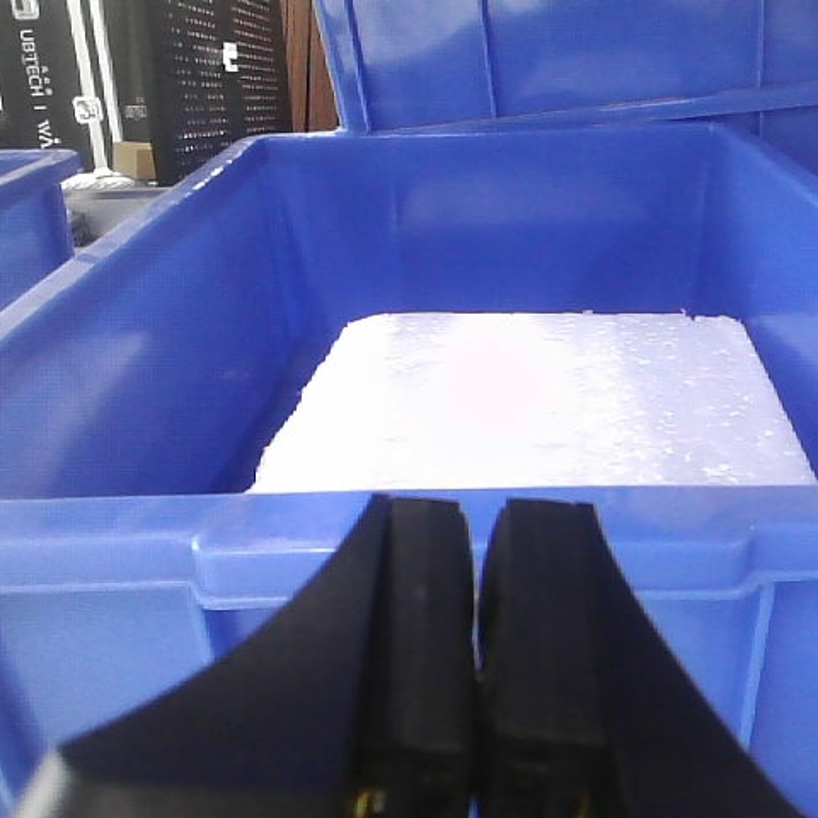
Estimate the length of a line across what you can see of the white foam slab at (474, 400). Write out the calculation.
Real size ≈ 23.8 cm
Opposite edges: (299, 403), (778, 395)
Size in pixels = √((778 - 299)² + (403 - 395)²) = 479 px
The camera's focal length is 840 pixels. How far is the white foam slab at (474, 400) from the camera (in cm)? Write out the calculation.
Depth = focal length · real size / size in pixels = 840 · 23.8 / 479 = 41.7 cm
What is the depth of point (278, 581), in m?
0.180
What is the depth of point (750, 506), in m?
0.186
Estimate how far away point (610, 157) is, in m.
0.595
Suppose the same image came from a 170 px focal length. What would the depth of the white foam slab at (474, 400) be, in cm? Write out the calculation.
Depth = focal length · real size / size in pixels = 170 · 23.8 / 479 = 8.4 cm
